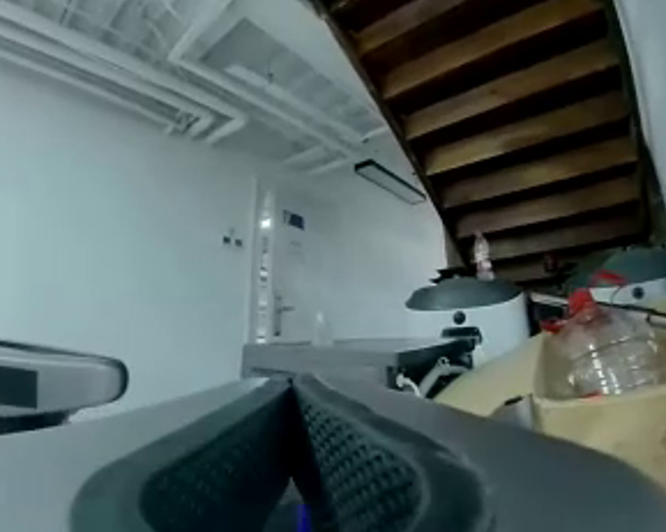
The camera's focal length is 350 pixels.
<question>What's the as-the-crow-flies distance from point (494, 90) to point (268, 150)?
A) 1.9 m
B) 8.4 m
C) 4.0 m
D) 0.9 m</question>
<answer>A) 1.9 m</answer>
<question>What's the as-the-crow-flies distance from point (565, 49) to point (570, 434)?
A) 1.7 m
B) 1.0 m</question>
<answer>A) 1.7 m</answer>
<question>What's the as-the-crow-flies distance from point (591, 355) to point (432, 157)?
A) 1.6 m
B) 3.5 m</question>
<answer>A) 1.6 m</answer>
<question>Could you estimate how far point (572, 229) is from the camera?
A) 0.4 m
B) 0.7 m
C) 1.2 m
D) 2.0 m</question>
<answer>D) 2.0 m</answer>
<question>Measure how much further back point (268, 150) is relative to point (591, 355).
A) 10.0 m
B) 21.0 m
C) 4.7 m
D) 2.2 m</question>
<answer>D) 2.2 m</answer>
<question>Work out whether point (570, 434) or point (432, 157) is the more distant one.
A) point (432, 157)
B) point (570, 434)</question>
<answer>A) point (432, 157)</answer>
<question>What's the camera depth reading for point (494, 90)?
A) 0.4 m
B) 3.1 m
C) 0.8 m
D) 1.6 m</question>
<answer>D) 1.6 m</answer>
